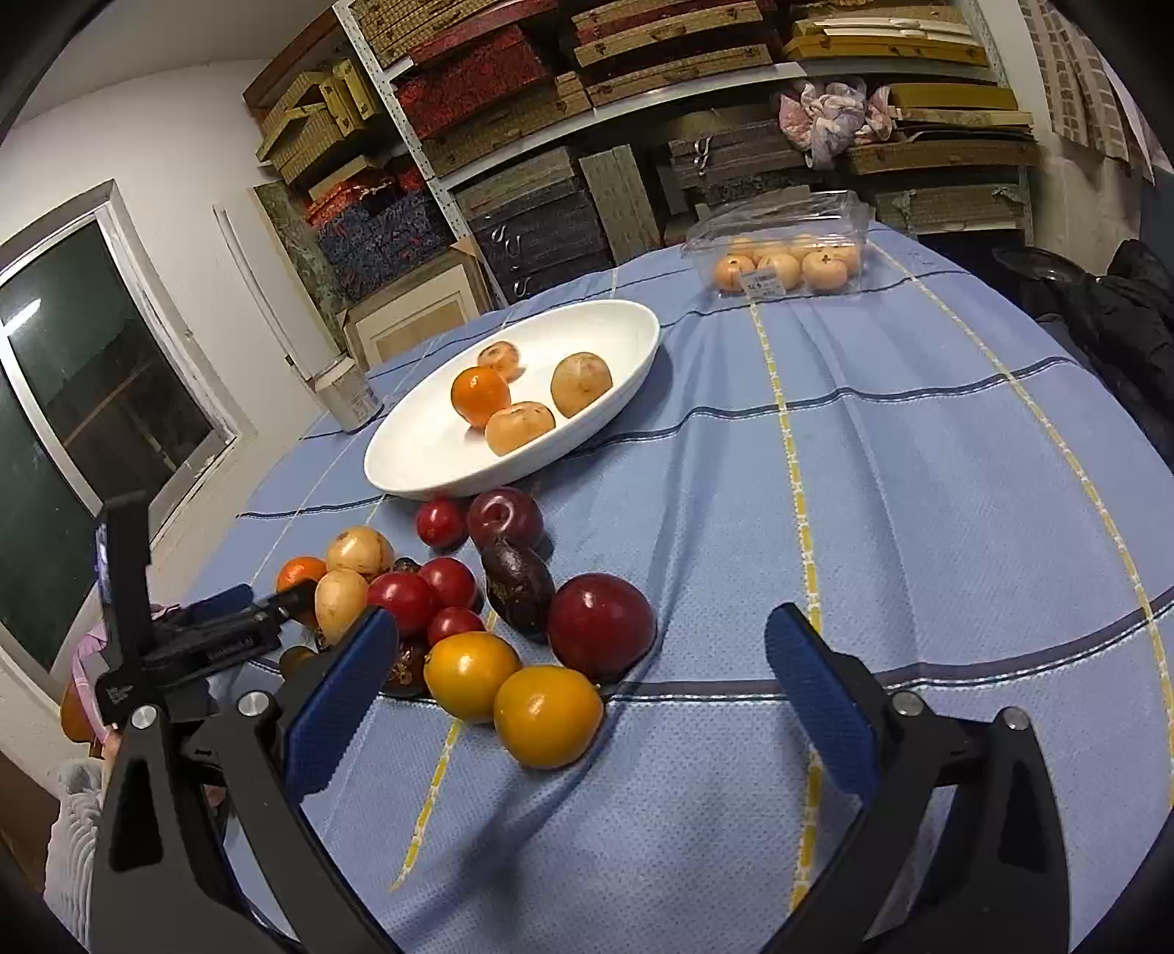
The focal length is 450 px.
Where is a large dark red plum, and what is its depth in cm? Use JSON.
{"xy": [602, 623], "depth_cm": 15.2}
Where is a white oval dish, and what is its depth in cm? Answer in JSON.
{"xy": [439, 456], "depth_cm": 35.7}
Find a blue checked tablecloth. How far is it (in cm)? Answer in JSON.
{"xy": [918, 514], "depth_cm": 15.5}
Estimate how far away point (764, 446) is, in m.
0.228
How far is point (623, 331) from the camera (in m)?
0.363
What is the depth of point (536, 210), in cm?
121.0
